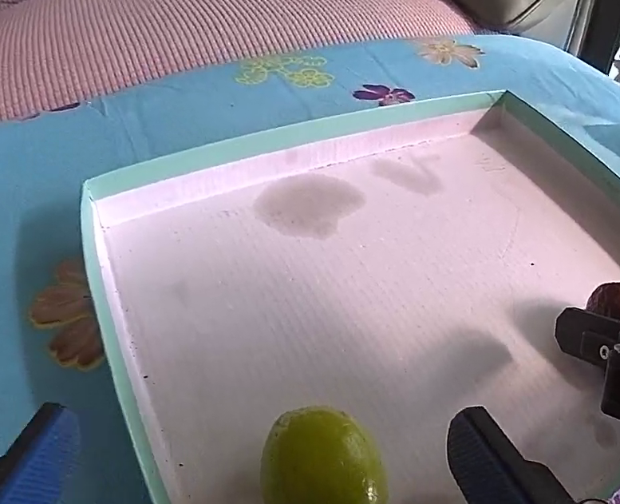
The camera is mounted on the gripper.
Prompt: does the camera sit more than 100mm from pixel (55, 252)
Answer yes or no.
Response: yes

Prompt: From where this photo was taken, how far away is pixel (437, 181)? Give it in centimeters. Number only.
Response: 29.0

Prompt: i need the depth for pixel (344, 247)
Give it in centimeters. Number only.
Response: 24.5

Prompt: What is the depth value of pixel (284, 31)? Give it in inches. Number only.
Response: 18.5

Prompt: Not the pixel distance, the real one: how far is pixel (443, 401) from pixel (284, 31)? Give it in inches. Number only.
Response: 16.2

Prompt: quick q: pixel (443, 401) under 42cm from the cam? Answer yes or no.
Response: yes

